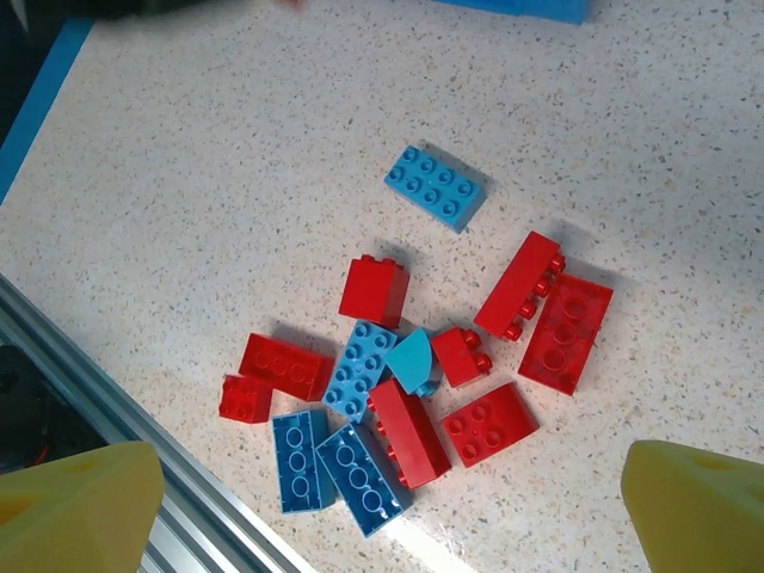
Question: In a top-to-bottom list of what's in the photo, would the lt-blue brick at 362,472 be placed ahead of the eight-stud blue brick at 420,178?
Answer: no

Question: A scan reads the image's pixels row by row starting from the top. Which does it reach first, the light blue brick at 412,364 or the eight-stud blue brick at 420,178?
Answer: the eight-stud blue brick

